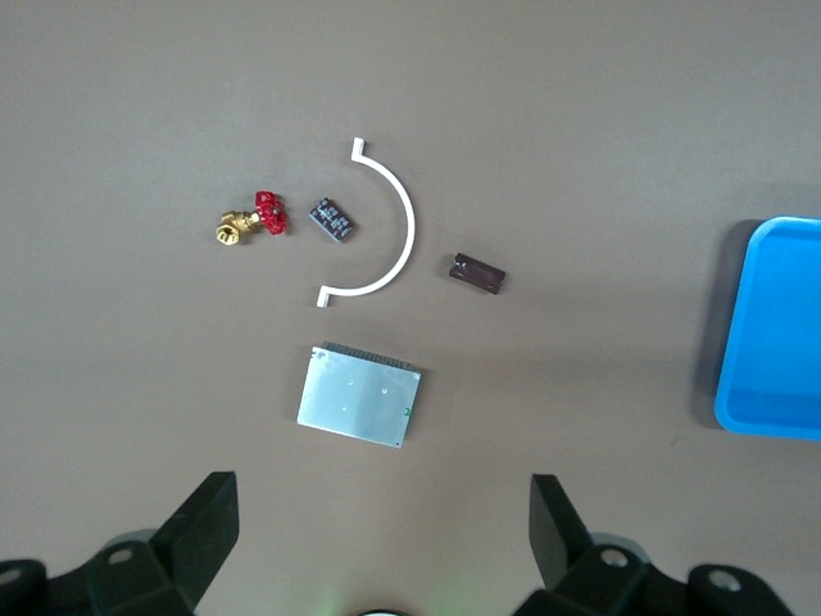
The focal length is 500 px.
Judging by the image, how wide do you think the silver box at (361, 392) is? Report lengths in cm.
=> It measures about 13.1 cm.
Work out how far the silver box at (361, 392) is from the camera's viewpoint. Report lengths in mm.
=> About 590 mm.
